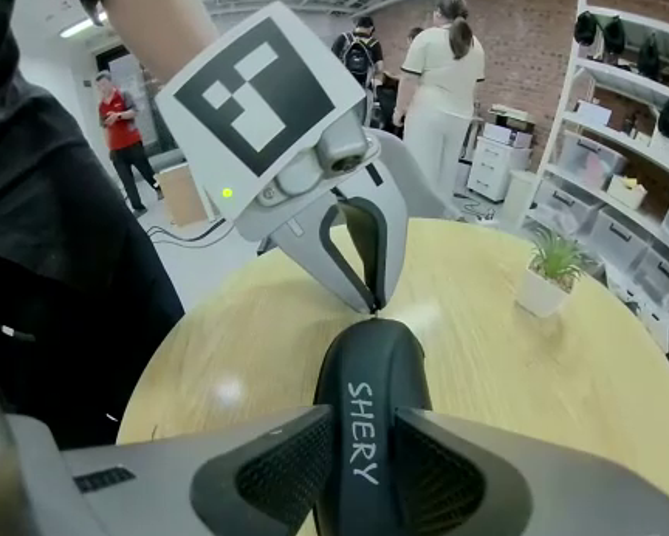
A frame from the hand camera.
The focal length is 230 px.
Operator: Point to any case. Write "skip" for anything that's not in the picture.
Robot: (366, 432)
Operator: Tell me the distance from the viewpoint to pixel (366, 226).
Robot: About 185mm.
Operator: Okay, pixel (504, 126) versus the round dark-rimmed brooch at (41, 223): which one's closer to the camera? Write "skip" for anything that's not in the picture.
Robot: skip
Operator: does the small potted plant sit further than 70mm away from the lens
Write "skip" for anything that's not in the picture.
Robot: Yes.
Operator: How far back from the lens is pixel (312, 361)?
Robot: It's about 186mm away.
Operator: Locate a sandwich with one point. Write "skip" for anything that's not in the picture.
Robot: skip
